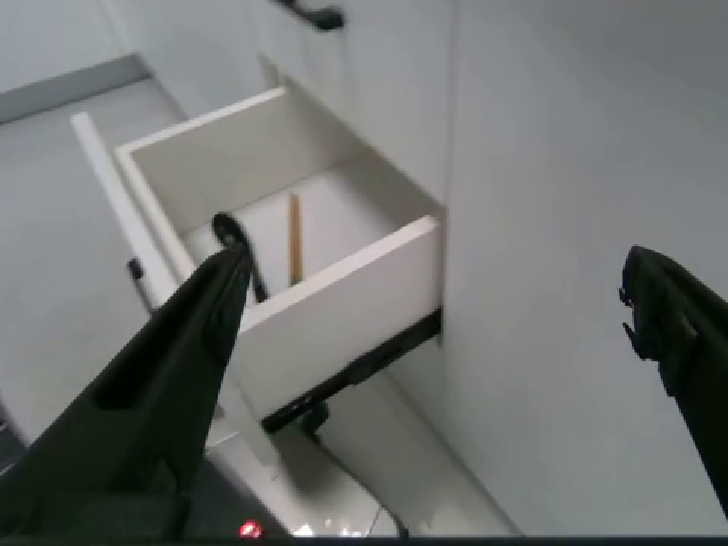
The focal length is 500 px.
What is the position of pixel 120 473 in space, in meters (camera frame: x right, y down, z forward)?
(-0.031, 0.026, 0.067)

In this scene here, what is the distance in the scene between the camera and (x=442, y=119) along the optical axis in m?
0.345

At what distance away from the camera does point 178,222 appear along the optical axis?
0.660 metres

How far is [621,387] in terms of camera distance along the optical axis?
31.2cm

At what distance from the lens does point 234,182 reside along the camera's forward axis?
675mm

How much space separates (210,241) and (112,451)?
61.3 cm

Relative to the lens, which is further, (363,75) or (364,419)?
(364,419)

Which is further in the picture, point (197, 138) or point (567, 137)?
point (197, 138)

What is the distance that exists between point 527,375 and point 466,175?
0.185m

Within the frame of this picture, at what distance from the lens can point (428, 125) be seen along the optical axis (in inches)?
14.27

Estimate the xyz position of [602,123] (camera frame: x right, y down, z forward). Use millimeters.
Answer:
(112, -70, 224)

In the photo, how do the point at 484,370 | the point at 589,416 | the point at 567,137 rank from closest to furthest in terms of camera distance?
the point at 567,137
the point at 589,416
the point at 484,370

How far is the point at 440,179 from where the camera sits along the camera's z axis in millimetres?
389

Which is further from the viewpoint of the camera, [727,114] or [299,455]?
[299,455]

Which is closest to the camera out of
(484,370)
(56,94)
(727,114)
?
(727,114)

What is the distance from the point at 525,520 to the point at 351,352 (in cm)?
34.0

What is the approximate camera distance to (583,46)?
0.210m

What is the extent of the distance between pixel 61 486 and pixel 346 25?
39.7 cm

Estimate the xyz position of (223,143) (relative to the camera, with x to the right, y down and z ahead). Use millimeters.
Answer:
(-174, -162, 636)

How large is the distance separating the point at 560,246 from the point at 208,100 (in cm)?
100.5

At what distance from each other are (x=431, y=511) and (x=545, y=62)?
2.248ft

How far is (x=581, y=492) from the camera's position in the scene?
436 mm

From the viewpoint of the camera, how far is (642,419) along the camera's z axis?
30.8cm
